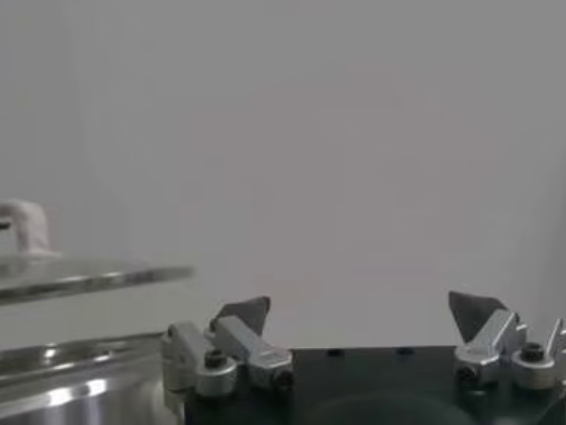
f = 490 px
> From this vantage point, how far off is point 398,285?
25 inches.
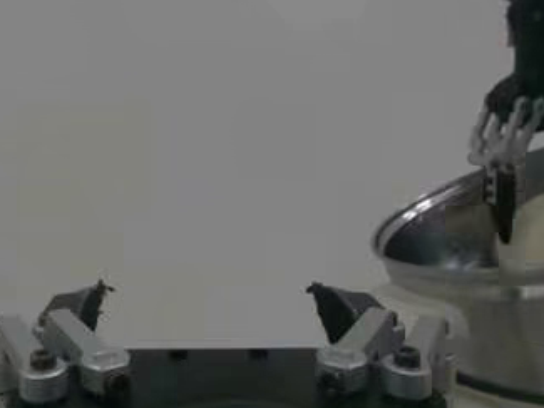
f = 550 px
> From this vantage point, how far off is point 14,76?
22 inches.
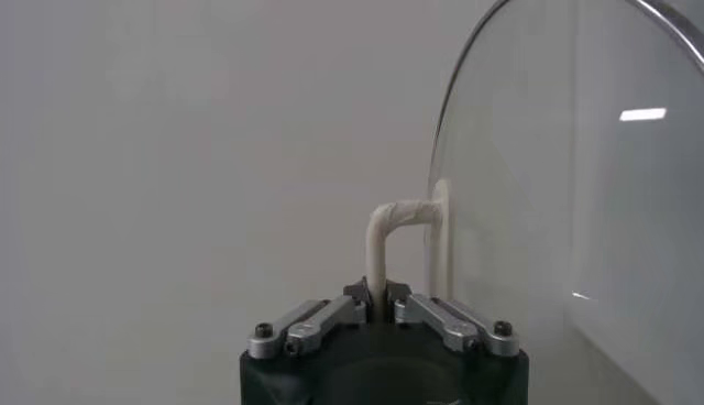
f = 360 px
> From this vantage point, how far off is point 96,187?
22 inches.
